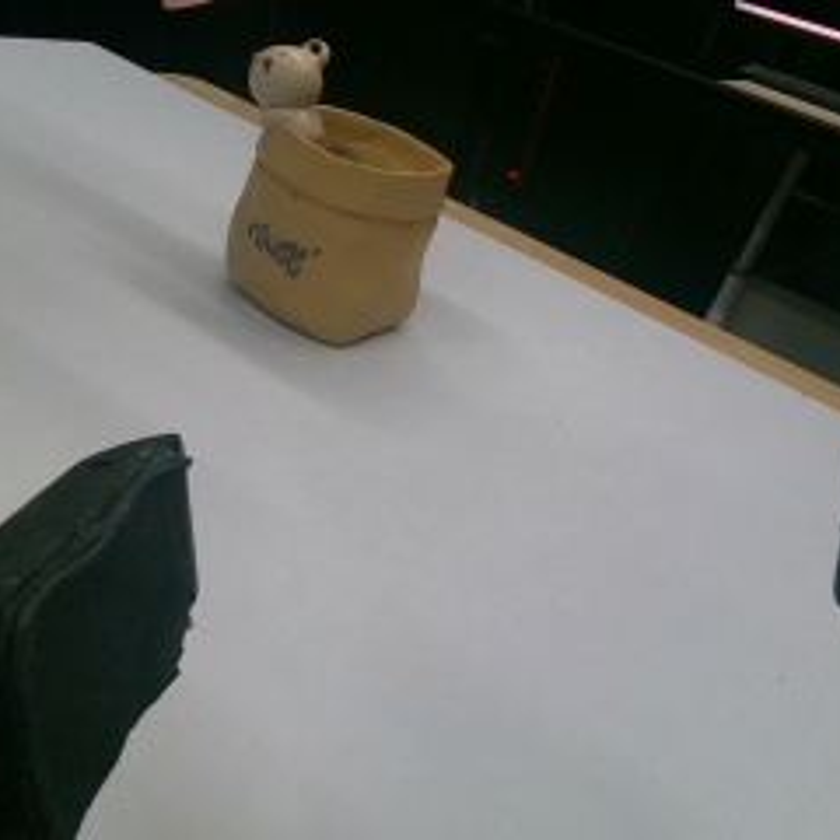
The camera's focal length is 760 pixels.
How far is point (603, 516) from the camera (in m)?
0.270
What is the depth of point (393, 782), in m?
0.166
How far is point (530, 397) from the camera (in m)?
0.330
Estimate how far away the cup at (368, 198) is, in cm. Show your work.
True size ≈ 8.0 cm
Opposite edges: (245, 182), (443, 208)
Size in the image = √((443 − 245)² + (208 − 182)²) = 200 px
Distance = focal length × true size ÷ size in the image = 760 × 8.0 ÷ 200 = 30.4 cm
